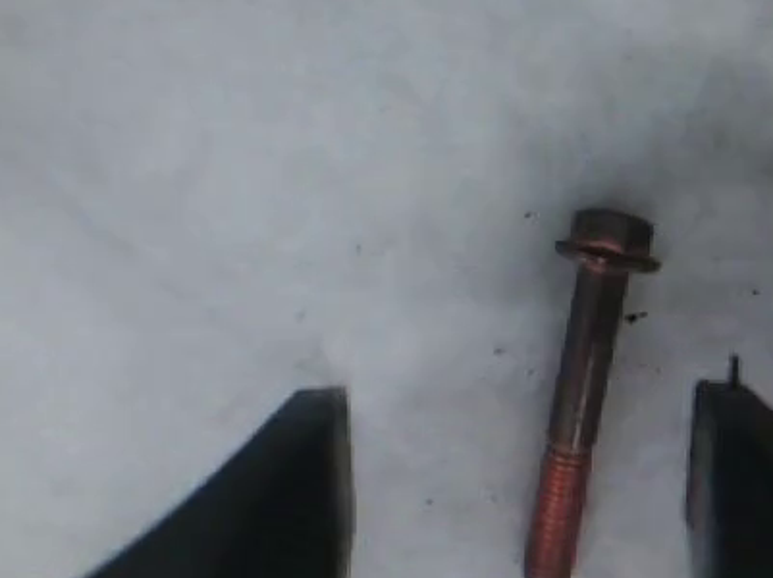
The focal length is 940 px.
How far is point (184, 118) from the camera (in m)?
0.185
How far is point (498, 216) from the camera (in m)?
0.189
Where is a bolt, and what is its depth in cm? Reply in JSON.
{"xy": [610, 243], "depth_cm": 17.5}
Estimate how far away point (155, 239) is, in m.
0.185
